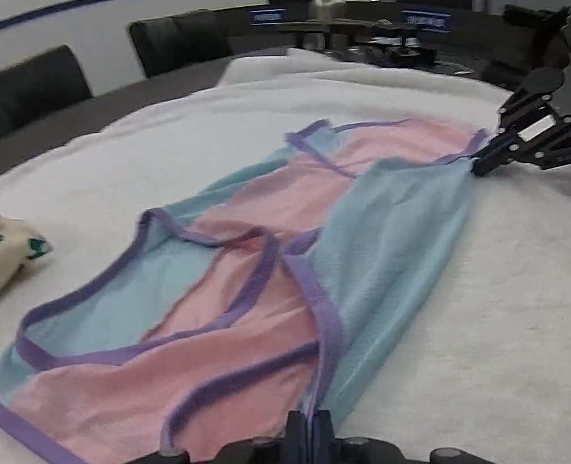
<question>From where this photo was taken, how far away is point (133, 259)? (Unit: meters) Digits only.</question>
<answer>0.288</answer>
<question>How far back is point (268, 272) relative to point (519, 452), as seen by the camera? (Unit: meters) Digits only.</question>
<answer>0.100</answer>
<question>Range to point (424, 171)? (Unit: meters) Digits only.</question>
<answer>0.359</answer>
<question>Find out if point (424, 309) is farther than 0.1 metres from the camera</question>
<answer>Yes.</answer>
